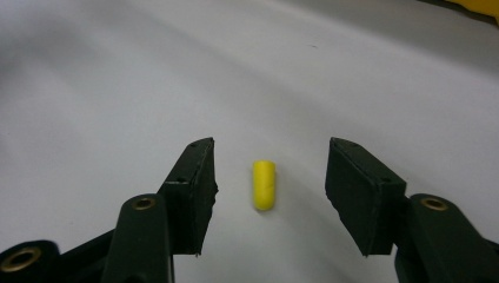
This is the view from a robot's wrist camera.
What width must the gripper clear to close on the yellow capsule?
11 mm
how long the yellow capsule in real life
25 mm
